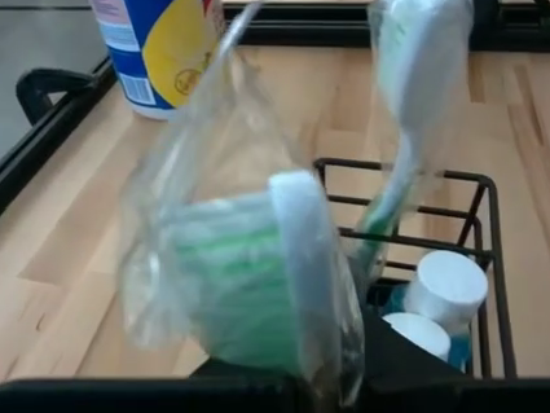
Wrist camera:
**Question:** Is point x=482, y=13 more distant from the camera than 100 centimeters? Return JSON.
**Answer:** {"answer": false}

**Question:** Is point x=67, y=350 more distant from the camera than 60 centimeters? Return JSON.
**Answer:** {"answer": false}

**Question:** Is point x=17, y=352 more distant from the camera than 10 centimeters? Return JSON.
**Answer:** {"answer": true}

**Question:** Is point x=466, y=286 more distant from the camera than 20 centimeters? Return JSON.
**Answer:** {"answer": false}

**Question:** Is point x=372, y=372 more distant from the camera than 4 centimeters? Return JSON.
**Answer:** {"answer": true}

